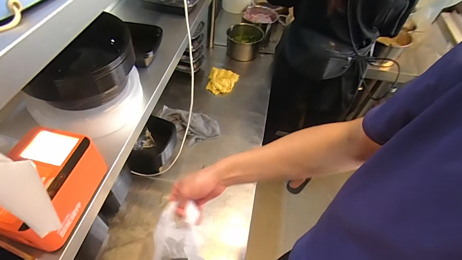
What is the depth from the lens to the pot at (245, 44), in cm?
113.0
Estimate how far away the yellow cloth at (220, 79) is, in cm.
105.7
